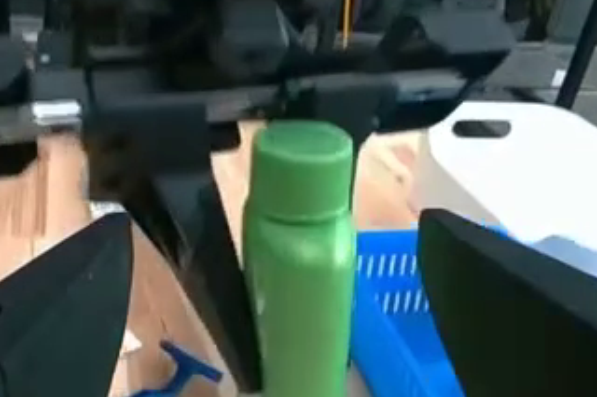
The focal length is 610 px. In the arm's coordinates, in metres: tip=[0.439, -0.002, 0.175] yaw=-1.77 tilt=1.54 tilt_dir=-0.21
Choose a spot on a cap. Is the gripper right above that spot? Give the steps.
Cap: pixel (301, 166)
Where the gripper would land: below the image
Gap right in the image ≈ 0.004 m
Gap up in the image ≈ 0.023 m
Image right, in the arm's axes = (cos(yaw), sin(yaw)) = (cos(-1.77), sin(-1.77)) = (-0.198, -0.980)
Image up, in the arm's axes = (-sin(yaw), cos(yaw)) = (0.980, -0.198)
Move = gap right * image right + gap up * image up = 0.004 * (-0.198, -0.980) + 0.023 * (0.980, -0.198) = (0.022, -0.008) m
Target = tip + move = (0.439, -0.002) + (0.022, -0.008) = (0.461, -0.010) m
Distance to move = sqrt(0.022^2 + (-0.008)^2) = 0.023 m
Lined up (within 0.02 m)? 0.023 >= 0.02, so no
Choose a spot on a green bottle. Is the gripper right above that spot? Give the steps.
Green bottle: pixel (297, 222)
Where the gripper would land: below the image
Gap right in the image ≈ 0.006 m
Gap up in the image ≈ 0.023 m
Image right, in the arm's axes = (cos(yaw), sin(yaw)) = (cos(-1.77), sin(-1.77)) = (-0.198, -0.980)
Image up, in the arm's axes = (-sin(yaw), cos(yaw)) = (0.980, -0.198)
Move = gap right * image right + gap up * image up = 0.006 * (-0.198, -0.980) + 0.023 * (0.980, -0.198) = (0.021, -0.010) m
Target = tip + move = (0.439, -0.002) + (0.021, -0.010) = (0.460, -0.012) m
Distance to move = sqrt(0.021^2 + (-0.010)^2) = 0.023 m
Lined up (within 0.02 m)? 0.023 >= 0.02, so no
